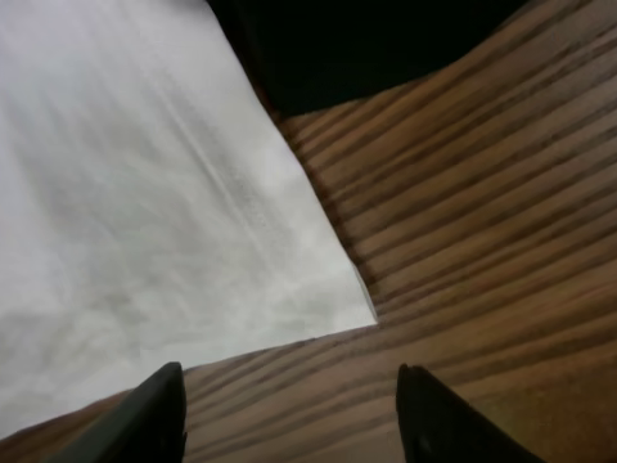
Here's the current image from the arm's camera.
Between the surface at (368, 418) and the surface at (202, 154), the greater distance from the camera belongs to the surface at (368, 418).
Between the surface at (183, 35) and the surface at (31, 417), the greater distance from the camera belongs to the surface at (31, 417).
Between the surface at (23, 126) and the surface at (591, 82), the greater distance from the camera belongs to the surface at (23, 126).
